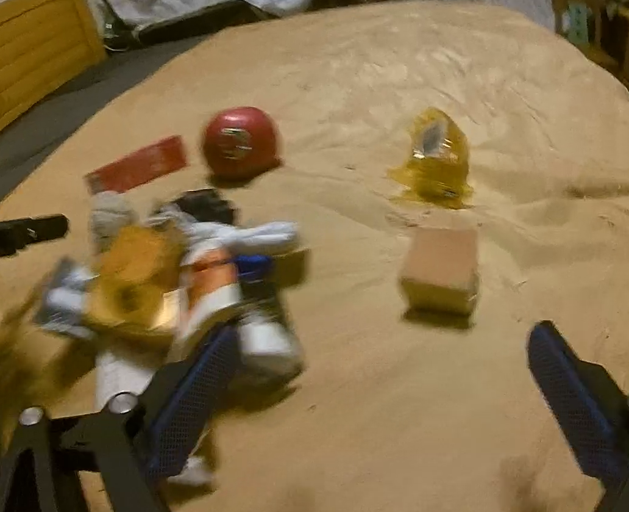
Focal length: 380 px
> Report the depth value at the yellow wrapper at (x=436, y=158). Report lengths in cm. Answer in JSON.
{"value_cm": 23.8}
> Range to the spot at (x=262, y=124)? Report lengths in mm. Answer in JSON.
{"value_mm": 317}
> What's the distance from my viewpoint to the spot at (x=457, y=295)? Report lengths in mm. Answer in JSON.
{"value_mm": 179}
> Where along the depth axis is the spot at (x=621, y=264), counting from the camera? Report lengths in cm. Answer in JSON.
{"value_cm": 17.8}
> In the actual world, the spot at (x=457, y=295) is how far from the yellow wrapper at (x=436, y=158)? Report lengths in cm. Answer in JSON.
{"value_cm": 10.5}
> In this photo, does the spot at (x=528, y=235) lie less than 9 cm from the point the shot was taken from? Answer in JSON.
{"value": false}
